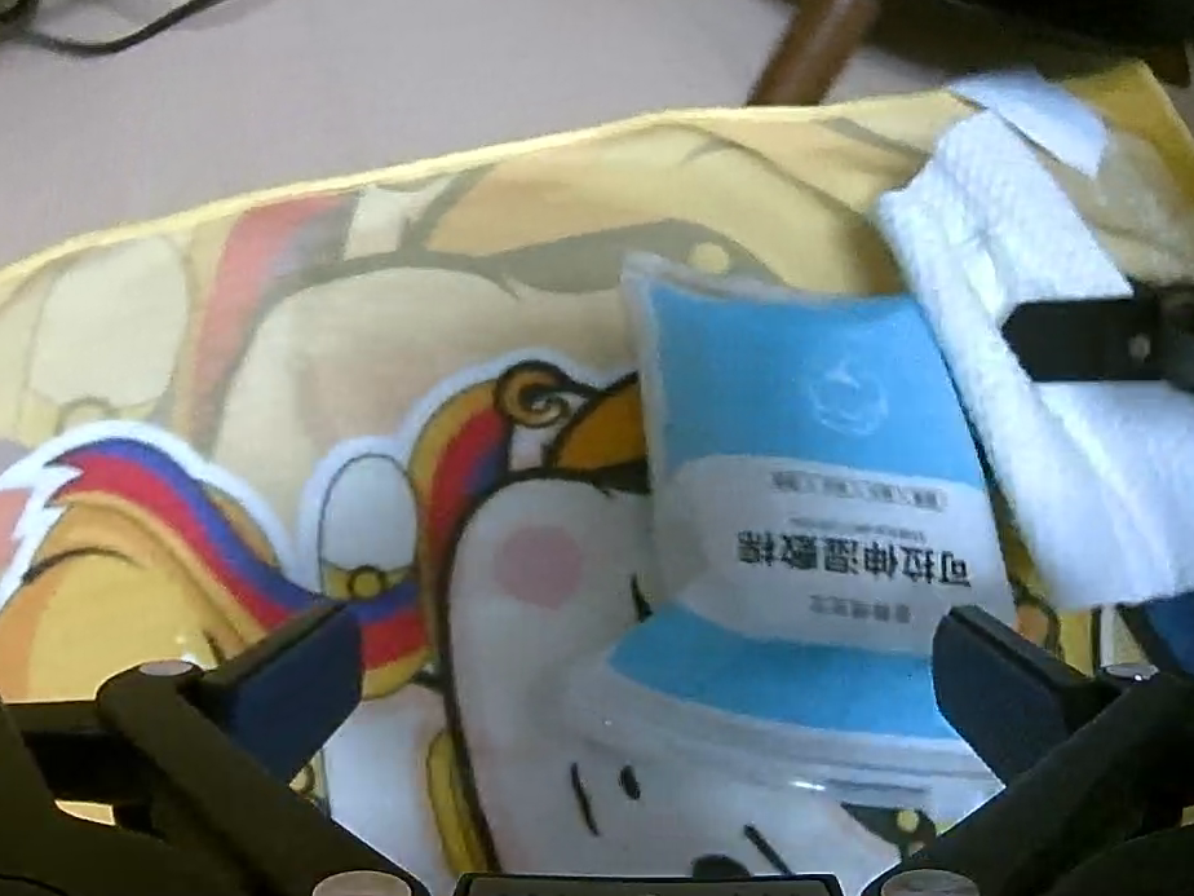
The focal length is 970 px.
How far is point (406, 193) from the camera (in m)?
0.26
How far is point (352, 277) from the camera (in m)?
0.24
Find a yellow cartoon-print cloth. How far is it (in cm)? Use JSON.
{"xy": [374, 393], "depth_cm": 22.3}
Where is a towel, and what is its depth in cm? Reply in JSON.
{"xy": [1128, 493], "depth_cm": 18.9}
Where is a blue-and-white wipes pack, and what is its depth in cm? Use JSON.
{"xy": [819, 493], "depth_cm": 18.4}
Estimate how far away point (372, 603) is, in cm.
19.7
